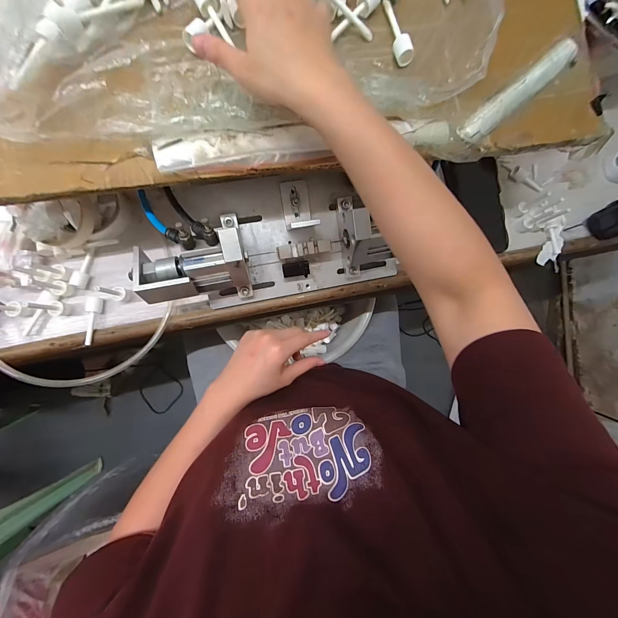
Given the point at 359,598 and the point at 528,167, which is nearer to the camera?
the point at 359,598

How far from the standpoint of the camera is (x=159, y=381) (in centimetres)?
107.4

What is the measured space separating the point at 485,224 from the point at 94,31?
0.562 meters

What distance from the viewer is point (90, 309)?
37.1 centimetres

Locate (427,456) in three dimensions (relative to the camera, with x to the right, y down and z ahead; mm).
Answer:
(89, 111, 209)

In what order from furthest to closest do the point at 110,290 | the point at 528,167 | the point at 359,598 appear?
the point at 528,167, the point at 110,290, the point at 359,598

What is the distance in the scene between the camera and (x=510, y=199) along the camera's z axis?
0.473 metres

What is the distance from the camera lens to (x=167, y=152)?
264 mm

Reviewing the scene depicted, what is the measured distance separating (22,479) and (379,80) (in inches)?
66.04

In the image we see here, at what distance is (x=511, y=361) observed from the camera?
0.663ft

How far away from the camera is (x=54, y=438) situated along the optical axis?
3.814 feet

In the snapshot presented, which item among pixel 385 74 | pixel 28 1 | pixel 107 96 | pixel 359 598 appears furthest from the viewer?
pixel 385 74

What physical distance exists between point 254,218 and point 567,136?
1.261 ft

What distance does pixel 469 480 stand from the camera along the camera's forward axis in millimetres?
180

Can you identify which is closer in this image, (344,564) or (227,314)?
(344,564)

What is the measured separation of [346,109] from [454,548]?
29.9 cm

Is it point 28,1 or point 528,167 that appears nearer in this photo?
point 28,1

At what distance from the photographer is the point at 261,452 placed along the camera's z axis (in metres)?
0.247

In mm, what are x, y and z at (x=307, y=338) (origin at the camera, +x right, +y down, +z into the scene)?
(-2, 36, 342)

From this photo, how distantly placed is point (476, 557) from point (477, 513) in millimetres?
21

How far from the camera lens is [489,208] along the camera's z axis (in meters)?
0.473

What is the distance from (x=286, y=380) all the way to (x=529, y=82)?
0.433m

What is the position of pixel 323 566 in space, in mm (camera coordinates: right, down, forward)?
(9, 154, 165)
